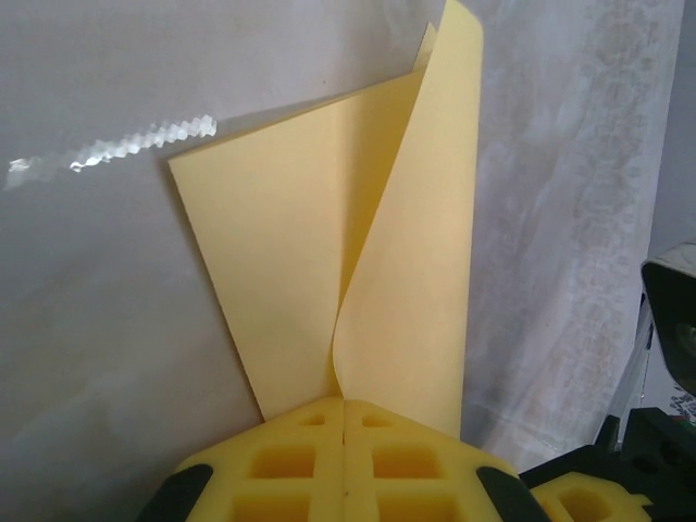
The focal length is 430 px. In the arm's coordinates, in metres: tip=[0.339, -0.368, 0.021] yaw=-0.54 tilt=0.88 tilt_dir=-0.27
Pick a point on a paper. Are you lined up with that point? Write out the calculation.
Paper: pixel (330, 212)
Going straight down, the gripper lands at: (334, 415)
Gap right in the image ≈ -0.003 m
Gap up in the image ≈ 0.045 m
Image right, in the arm's axes = (cos(yaw), sin(yaw)) = (cos(-0.54), sin(-0.54)) = (0.858, -0.514)
Image up, in the arm's axes = (-sin(yaw), cos(yaw)) = (0.514, 0.858)
Move = gap right × image right + gap up × image up = -0.003 × (0.858, -0.514) + 0.045 × (0.514, 0.858) = (0.021, 0.040) m
New position = tip + move = (0.339, -0.368) + (0.021, 0.040) = (0.360, -0.328) m
Distance to move = √(0.021² + 0.040²) = 0.045 m
Lined up (within 0.02 m)? 0.045 ≥ 0.02, so no
